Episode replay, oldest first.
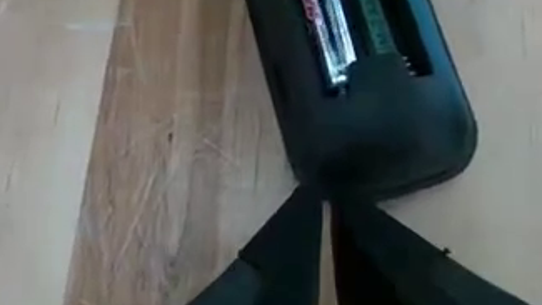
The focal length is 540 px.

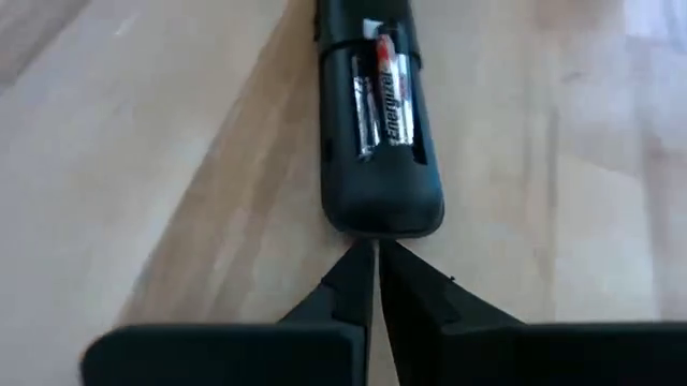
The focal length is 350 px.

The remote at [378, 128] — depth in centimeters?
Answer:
11.7 centimeters.
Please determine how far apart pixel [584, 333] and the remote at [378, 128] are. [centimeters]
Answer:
9.1 centimeters.
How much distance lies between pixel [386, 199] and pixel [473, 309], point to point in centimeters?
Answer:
5.3 centimeters.
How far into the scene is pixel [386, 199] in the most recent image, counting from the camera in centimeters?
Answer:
11.1 centimeters.
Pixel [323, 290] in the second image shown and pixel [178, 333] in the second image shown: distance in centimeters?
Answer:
3.9 centimeters.
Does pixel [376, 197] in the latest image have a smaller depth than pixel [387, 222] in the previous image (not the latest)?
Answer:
No.
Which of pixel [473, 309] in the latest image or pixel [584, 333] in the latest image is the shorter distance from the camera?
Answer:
Pixel [584, 333] in the latest image.
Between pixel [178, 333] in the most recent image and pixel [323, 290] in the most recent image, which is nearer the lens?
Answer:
Pixel [178, 333] in the most recent image.
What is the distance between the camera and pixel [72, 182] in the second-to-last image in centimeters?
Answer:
14.8 centimeters.
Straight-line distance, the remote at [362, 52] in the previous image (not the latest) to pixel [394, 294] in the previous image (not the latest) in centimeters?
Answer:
6.5 centimeters.
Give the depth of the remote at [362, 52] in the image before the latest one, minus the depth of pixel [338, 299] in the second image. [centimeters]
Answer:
5.2 centimeters.
